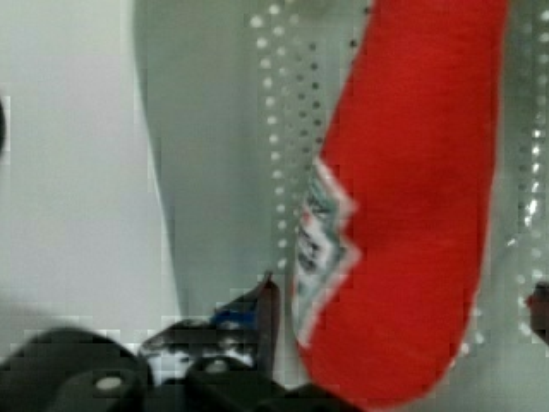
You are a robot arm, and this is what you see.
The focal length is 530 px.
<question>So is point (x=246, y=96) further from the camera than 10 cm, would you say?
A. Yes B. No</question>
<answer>A</answer>
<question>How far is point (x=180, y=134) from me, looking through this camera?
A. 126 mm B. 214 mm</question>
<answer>B</answer>
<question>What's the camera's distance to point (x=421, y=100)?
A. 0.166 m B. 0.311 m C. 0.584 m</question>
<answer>A</answer>
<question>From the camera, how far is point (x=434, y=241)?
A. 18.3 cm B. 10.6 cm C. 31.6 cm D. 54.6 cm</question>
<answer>A</answer>
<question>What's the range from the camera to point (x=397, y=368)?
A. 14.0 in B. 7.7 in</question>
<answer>B</answer>
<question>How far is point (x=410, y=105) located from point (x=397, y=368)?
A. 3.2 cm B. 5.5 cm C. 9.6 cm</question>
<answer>C</answer>
